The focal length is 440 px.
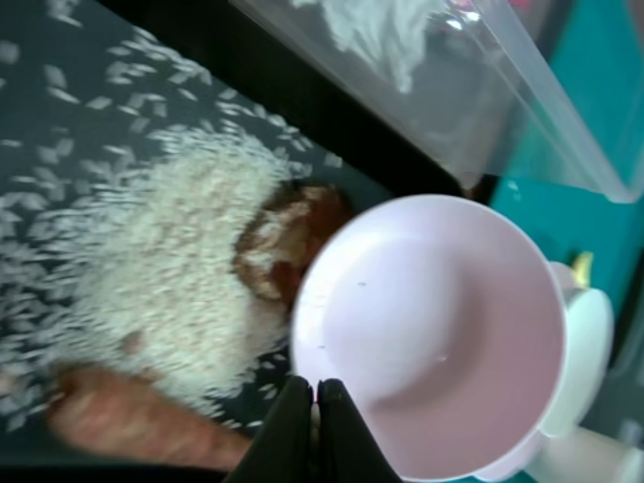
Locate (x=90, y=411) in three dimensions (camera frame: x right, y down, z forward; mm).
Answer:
(-85, 62, 157)

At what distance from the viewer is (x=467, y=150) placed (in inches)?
11.09

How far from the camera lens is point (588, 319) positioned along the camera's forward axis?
33.4 centimetres

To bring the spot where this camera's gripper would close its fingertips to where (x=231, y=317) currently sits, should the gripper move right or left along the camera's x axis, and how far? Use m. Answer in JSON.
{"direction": "left", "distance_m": 0.039}

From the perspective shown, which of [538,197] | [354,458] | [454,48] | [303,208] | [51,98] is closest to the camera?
[354,458]

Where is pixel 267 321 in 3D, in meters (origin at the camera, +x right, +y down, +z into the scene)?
(-0.027, 0.039, 0.215)

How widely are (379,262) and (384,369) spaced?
0.193 feet

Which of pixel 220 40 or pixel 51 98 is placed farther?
pixel 220 40

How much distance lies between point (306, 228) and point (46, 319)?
11.1 cm

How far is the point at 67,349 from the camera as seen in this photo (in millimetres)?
159

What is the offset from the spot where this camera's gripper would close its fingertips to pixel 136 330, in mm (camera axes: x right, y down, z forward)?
(-72, 1, 76)

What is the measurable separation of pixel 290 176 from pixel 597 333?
298 mm

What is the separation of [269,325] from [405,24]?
15.1cm

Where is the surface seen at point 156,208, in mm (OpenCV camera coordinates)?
(-65, -13, 171)

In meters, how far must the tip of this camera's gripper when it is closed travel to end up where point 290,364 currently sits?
0.141

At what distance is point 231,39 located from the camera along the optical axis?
16.9 cm

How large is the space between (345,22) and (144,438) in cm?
19.0

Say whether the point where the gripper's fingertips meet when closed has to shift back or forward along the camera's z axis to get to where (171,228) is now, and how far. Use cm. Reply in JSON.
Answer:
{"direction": "forward", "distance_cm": 7.9}

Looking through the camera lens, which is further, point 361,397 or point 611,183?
point 361,397

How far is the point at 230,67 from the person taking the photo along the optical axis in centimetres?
17.8

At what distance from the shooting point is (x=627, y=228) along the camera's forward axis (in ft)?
1.608

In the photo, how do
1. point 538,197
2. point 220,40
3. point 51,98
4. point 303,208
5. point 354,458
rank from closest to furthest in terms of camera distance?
1. point 354,458
2. point 51,98
3. point 220,40
4. point 303,208
5. point 538,197

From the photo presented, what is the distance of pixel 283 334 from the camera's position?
225 mm

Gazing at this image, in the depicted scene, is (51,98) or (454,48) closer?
(51,98)

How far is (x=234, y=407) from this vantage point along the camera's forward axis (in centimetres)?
21.4

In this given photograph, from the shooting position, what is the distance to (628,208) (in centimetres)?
48.3

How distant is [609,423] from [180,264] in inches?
20.06
